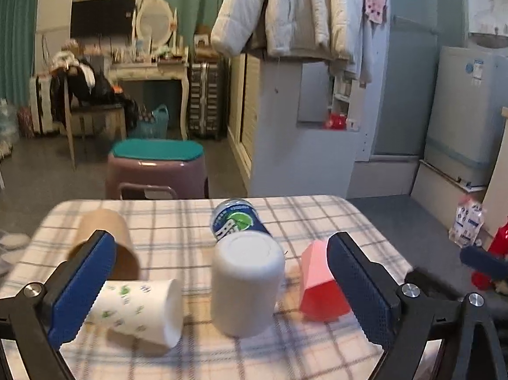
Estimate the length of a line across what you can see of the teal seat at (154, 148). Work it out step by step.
Real size ≈ 31.4 cm
Edge pixels: (112, 148), (203, 150)
Size in pixels = √((203 - 112)² + (150 - 148)²) = 91 px
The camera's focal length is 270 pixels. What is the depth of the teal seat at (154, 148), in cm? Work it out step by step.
Depth = focal length · real size / size in pixels = 270 · 31.4 / 91 = 93.2 cm
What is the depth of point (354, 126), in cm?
141.1
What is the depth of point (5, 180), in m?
1.507
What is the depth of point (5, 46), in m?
2.366
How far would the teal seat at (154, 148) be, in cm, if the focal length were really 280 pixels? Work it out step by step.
Depth = focal length · real size / size in pixels = 280 · 31.4 / 91 = 96.6 cm
